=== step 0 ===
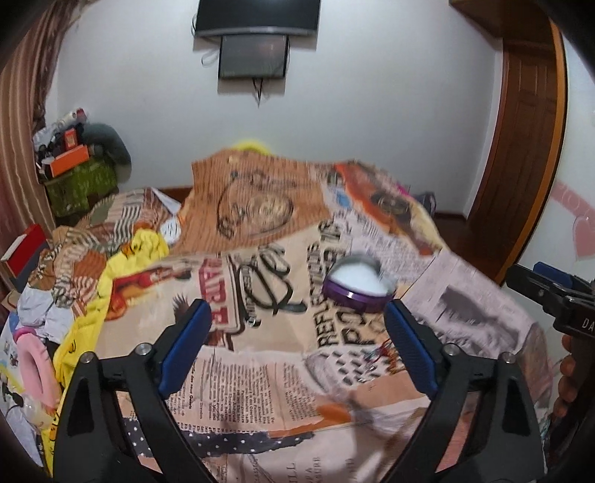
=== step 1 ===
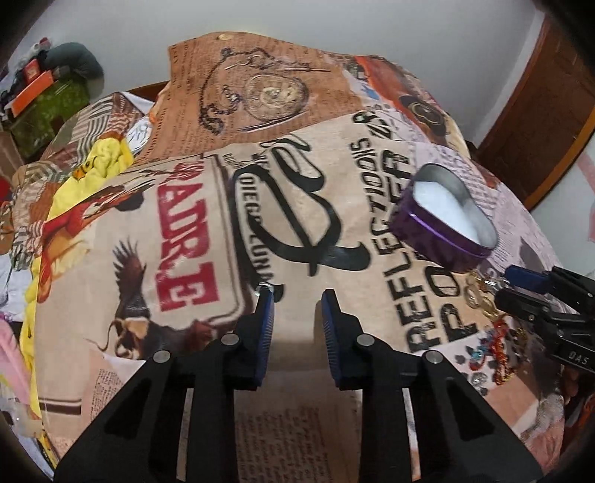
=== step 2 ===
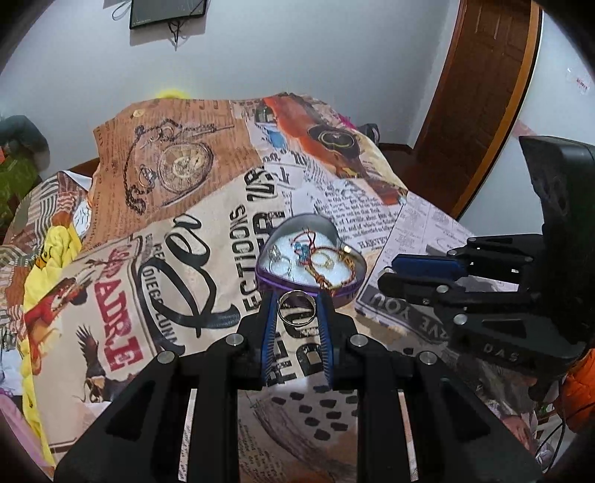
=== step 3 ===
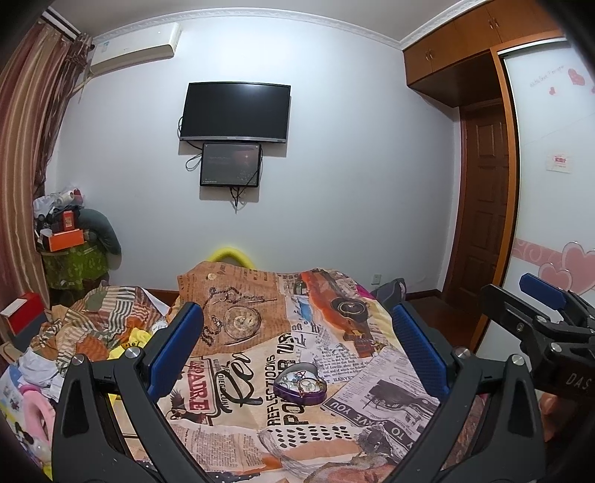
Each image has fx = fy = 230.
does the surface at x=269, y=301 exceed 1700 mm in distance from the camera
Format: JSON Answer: {"result": false}
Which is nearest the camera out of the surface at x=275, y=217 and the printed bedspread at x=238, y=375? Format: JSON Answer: {"result": "printed bedspread at x=238, y=375"}
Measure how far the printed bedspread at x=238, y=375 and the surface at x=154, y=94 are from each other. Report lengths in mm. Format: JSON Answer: {"result_mm": 1833}
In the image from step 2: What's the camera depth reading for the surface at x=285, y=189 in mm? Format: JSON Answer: {"result_mm": 328}
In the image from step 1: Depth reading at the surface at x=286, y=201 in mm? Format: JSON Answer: {"result_mm": 186}
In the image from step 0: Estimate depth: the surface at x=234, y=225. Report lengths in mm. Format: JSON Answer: {"result_mm": 573}
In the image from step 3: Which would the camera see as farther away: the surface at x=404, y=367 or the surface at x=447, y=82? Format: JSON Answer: {"result": "surface at x=447, y=82"}
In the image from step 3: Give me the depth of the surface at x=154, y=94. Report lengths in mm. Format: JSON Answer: {"result_mm": 1191}
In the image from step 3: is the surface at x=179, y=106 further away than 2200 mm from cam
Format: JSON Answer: {"result": false}
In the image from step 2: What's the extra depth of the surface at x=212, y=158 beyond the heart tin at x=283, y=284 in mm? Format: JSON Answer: {"result_mm": 247}
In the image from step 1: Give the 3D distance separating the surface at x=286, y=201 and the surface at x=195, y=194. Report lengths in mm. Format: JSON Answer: {"result_mm": 73}
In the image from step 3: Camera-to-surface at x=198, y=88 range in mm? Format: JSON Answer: {"result_mm": 1204}
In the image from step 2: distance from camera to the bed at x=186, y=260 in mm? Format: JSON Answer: {"result_mm": 235}
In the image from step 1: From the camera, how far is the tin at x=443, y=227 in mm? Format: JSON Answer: {"result_mm": 134}
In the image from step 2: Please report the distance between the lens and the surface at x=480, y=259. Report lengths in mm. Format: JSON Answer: {"result_mm": 121}
